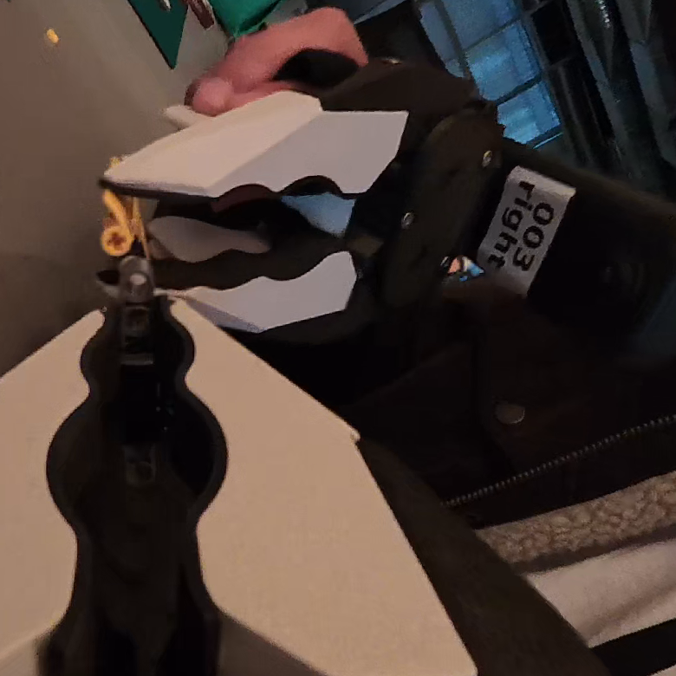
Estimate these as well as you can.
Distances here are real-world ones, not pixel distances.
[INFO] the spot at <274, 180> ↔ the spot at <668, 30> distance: 5.77 metres.
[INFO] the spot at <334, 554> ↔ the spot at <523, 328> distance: 0.35 metres.
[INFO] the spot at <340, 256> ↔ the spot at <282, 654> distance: 0.18 metres.
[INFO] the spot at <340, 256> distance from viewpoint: 0.24 metres.
